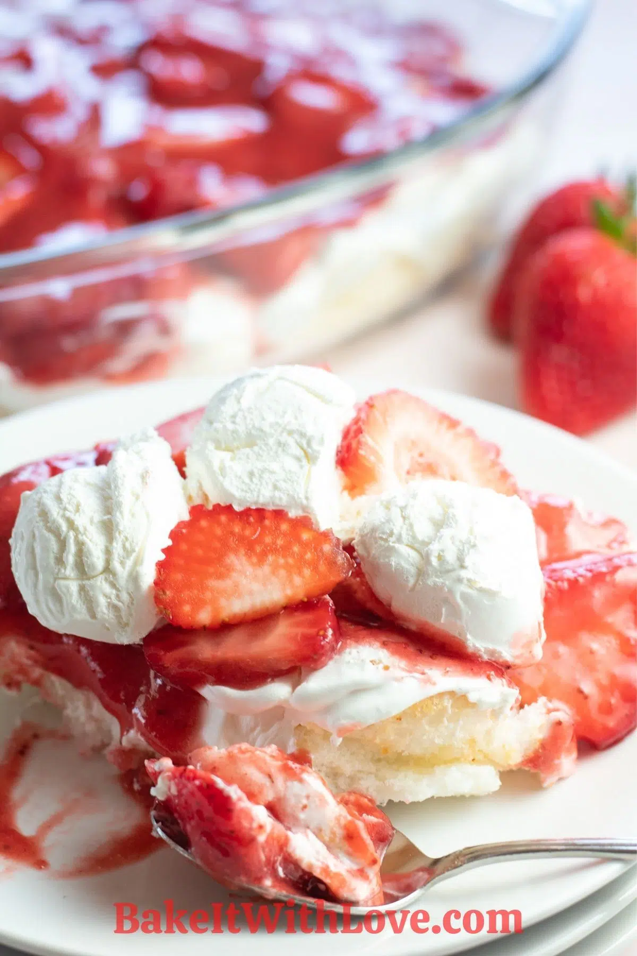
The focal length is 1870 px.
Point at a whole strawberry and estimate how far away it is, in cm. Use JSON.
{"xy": [545, 228], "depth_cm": 44.2}
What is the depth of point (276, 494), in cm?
27.0
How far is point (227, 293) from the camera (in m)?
0.40
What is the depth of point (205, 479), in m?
0.28
